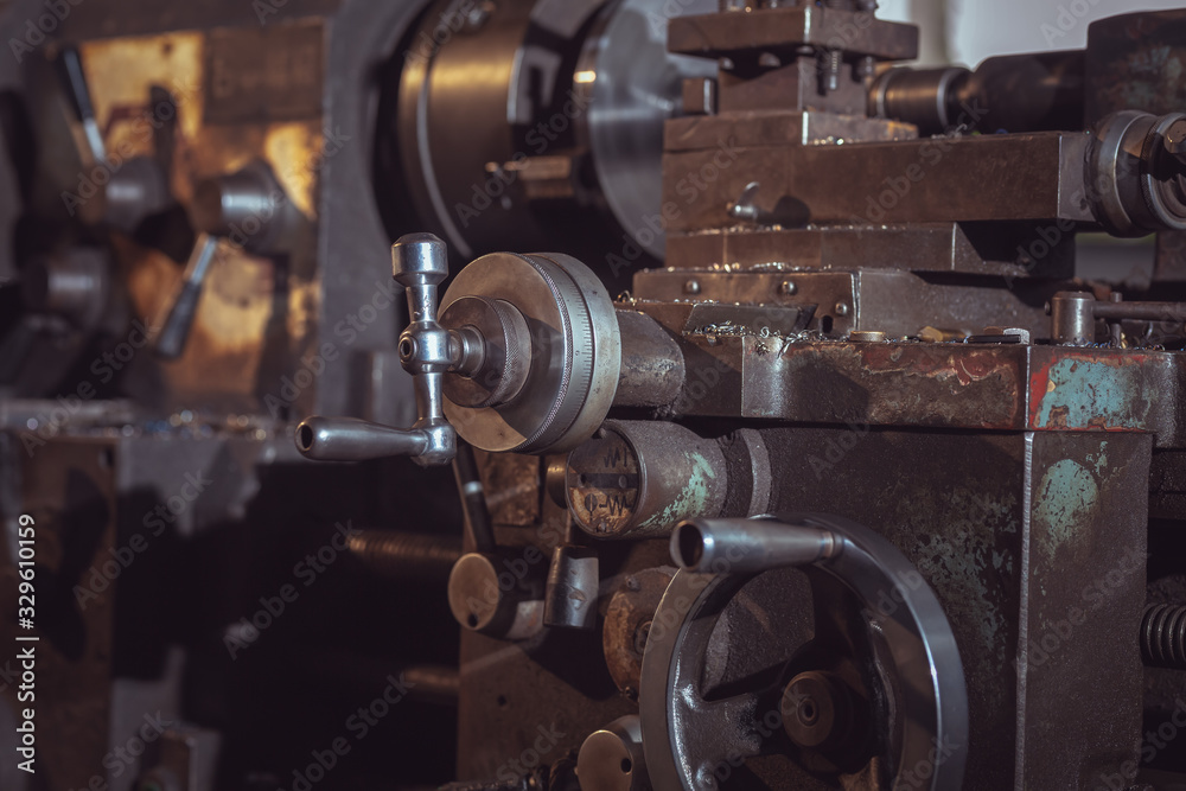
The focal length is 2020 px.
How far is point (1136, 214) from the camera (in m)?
1.193
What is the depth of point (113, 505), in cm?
146.5
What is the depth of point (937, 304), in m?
1.248
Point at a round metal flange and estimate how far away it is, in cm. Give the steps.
Position in the image: (553, 359)
Opposite edges: (543, 452), (546, 255)
Apparent span = √((546 - 543)² + (452 - 255)²) = 197 px
Real span ≈ 10.5 cm
Depth = focal length · real span / apparent span = 2020 · 10.5 / 197 = 107.7 cm
